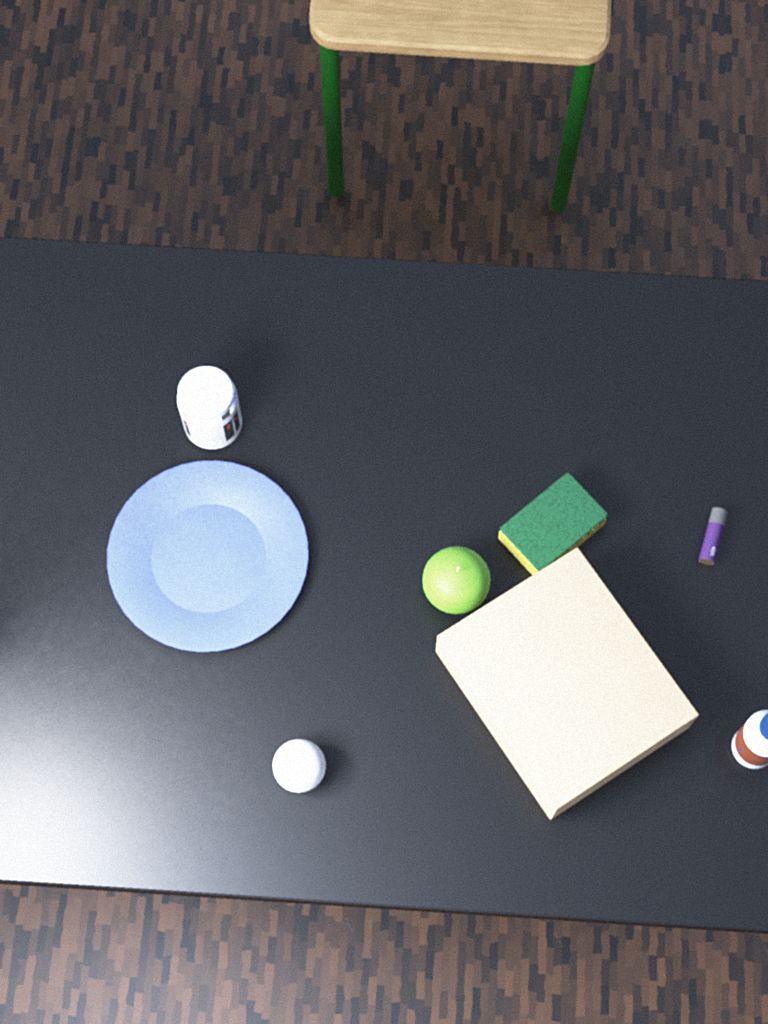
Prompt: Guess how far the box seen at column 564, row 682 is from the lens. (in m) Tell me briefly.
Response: 1.83 m from the camera.

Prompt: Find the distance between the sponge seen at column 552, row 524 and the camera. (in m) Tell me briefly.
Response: 1.93 m or so.

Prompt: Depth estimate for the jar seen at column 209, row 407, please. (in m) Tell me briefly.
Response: I'd say 1.91 m.

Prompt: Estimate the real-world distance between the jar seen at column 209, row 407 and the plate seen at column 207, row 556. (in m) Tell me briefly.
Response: Looks like 0.17 m.

